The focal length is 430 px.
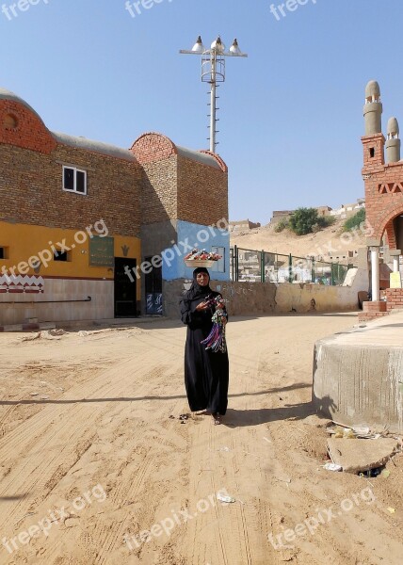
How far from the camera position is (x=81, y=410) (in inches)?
191

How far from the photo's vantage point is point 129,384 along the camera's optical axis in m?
6.05

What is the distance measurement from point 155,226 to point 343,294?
1172cm

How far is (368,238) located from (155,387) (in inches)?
321

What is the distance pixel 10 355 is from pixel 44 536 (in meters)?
6.47

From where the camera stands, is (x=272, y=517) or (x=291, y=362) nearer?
(x=272, y=517)

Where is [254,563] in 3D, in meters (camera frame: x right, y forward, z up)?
(0.28, 2.29, -1.50)

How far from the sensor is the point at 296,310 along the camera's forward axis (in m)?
20.9

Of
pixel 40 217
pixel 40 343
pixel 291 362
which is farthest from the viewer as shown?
pixel 40 217

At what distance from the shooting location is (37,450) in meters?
3.74

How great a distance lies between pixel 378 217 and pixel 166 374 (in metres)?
8.12

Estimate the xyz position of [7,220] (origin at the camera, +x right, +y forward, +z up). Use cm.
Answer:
(-615, 1361, 195)

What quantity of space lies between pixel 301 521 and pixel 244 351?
20.6 feet

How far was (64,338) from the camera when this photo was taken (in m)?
11.0

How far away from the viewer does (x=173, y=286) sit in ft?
55.2

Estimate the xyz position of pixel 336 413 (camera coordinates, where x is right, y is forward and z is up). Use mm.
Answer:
(1370, 4359, -1332)

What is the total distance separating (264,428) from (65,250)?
12378 millimetres

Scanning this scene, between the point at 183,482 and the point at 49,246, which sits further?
the point at 49,246

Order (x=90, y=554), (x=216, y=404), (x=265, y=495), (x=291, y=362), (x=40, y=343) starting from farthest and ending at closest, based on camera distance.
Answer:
(x=40, y=343) > (x=291, y=362) > (x=216, y=404) > (x=265, y=495) > (x=90, y=554)

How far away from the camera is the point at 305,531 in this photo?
2.58 meters

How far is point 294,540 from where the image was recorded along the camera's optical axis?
250 centimetres

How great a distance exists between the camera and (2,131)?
13648mm

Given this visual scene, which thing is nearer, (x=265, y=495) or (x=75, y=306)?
(x=265, y=495)
